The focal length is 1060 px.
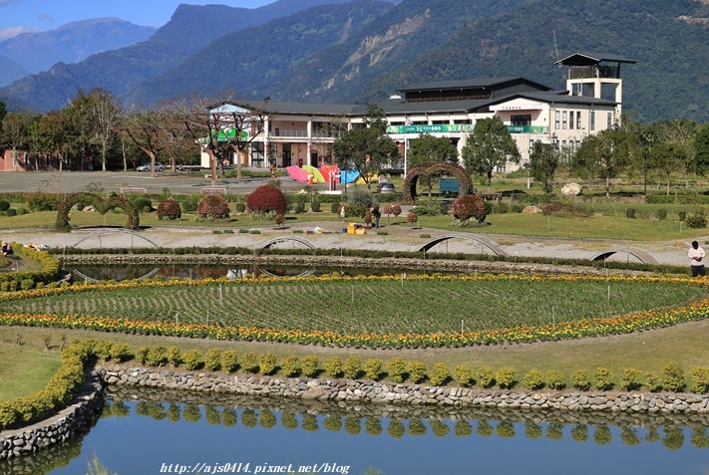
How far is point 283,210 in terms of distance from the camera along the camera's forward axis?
66.1m

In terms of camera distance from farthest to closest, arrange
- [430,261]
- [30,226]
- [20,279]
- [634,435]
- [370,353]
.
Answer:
[30,226] → [430,261] → [20,279] → [370,353] → [634,435]

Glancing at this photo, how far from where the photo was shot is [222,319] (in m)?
35.6

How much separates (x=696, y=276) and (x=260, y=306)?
17.4m

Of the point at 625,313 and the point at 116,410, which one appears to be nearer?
the point at 116,410

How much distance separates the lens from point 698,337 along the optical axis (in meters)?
32.9

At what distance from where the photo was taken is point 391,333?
109 ft

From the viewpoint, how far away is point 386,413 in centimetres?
2775

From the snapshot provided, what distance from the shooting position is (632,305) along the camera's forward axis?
37.4 metres

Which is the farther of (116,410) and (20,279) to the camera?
(20,279)

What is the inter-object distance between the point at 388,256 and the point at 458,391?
24.1m

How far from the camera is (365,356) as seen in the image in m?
31.0

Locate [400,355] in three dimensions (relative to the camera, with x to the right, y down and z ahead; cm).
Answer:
(134, 345, 3116)

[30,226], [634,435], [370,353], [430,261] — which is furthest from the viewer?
[30,226]

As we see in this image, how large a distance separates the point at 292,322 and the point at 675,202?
155 ft

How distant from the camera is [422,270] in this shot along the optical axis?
50078mm

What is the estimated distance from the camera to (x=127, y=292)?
40603 mm

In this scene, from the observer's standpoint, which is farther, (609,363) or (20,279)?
(20,279)

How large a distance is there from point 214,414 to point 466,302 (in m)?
12.7

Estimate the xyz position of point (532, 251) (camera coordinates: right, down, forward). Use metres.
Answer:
(8.92, 0.70, 53.23)

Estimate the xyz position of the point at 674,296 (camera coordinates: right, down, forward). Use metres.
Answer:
(11.69, 2.15, 38.92)

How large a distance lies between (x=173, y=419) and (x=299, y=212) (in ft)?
141

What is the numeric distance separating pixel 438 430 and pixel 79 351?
1089cm
